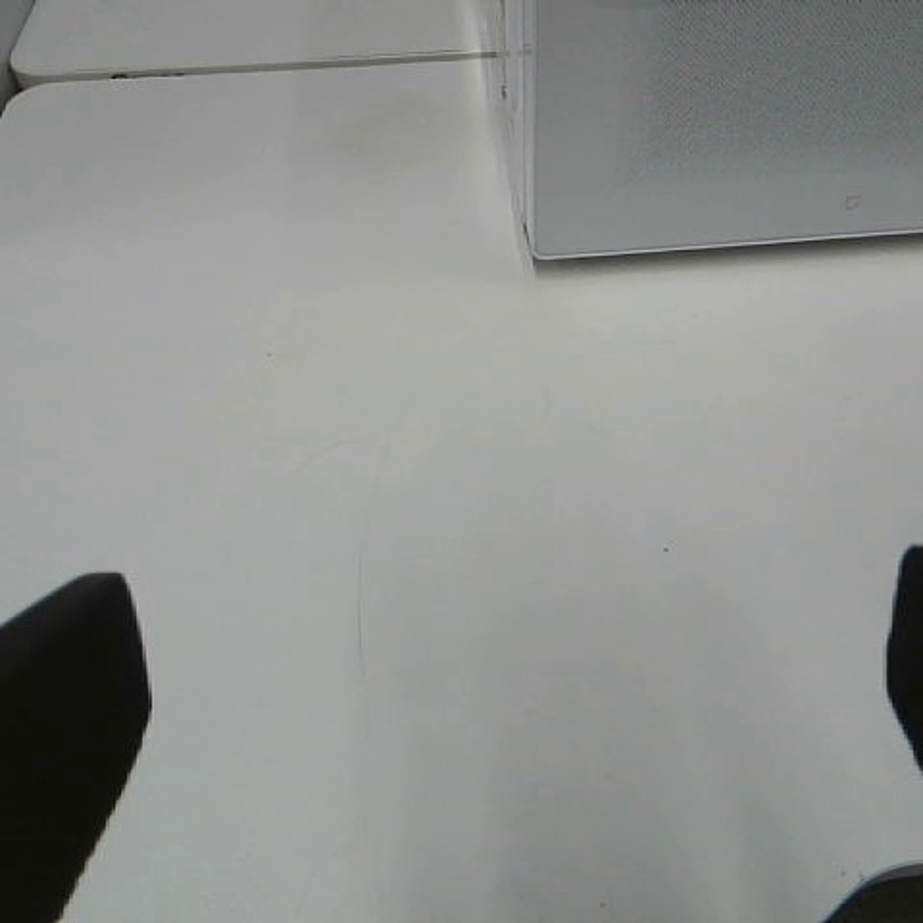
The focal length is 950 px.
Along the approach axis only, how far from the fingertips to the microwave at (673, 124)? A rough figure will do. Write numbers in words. Three hundred eighty-five millimetres.
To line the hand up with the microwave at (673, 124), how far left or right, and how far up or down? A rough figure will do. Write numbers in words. Eighty-one millimetres to the right and forty-two millimetres up.
